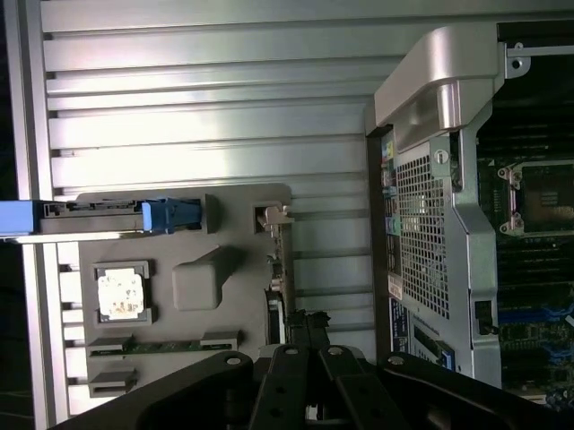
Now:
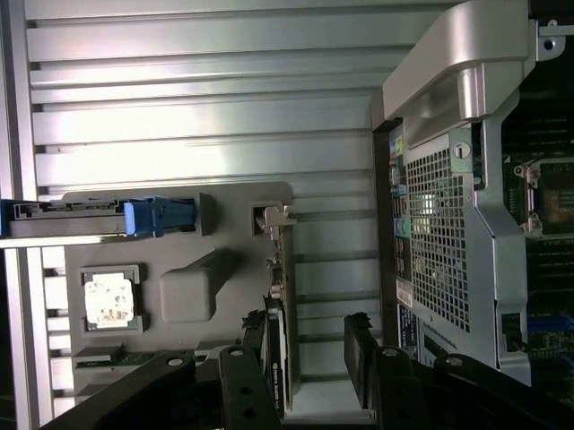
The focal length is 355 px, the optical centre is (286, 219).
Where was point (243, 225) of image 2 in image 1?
[245, 223]
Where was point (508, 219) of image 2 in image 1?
[481, 218]
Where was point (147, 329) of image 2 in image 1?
[156, 320]
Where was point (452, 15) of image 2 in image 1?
[432, 38]
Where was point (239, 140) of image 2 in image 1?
[242, 144]
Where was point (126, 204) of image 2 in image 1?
[144, 204]
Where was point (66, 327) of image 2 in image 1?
[80, 319]
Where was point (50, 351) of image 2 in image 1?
[65, 342]
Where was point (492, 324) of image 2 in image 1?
[467, 311]
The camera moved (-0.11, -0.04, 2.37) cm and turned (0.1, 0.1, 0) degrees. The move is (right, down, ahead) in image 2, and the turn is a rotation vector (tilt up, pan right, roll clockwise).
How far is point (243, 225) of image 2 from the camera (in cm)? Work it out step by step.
In image 1: (245, 223)
Lens distortion: small
Without the rotation = (245, 223) rotated by (-0.1, -0.1, 0) degrees = (244, 224)
Disparity in x = 244 − 243 = 1 px, too small to triangulate
Depth ≈ 33.5 cm
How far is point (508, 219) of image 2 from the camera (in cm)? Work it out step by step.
In image 1: (481, 218)
Lens distortion: small
Without the rotation = (481, 218) rotated by (-0.1, -0.1, 0) degrees = (480, 219)
Disparity in x = 480 − 508 = -28 px
Pixels from centre = 480 − 286 = 194 px
Depth = (focal length × move right − pixels from centre × move ahead) / disparity = (355 × (-0.11) − 194 × 2.37) / (-28) = (-39.05 − 459.78) / (-28) = -498.83 / (-28) = 17.8 cm
